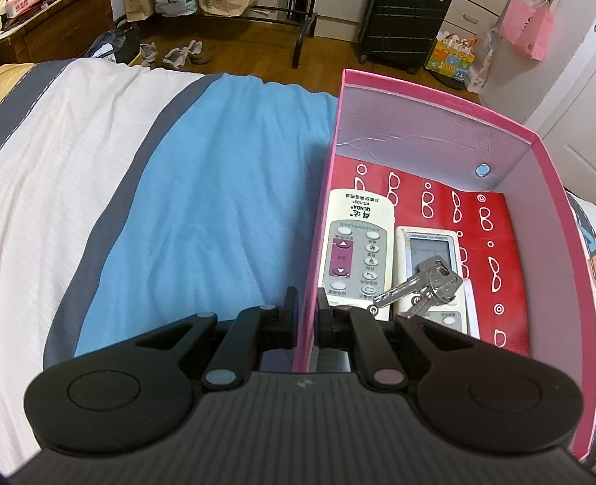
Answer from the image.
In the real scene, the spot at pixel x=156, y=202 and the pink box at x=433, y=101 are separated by 25.8 cm, point to point.
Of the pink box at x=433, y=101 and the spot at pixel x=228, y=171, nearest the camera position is the pink box at x=433, y=101.
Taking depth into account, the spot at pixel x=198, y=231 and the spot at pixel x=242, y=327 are 16.2 cm apart.
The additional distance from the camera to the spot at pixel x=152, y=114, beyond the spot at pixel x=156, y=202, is 4.8 cm.
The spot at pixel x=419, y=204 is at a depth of 24.7 cm.
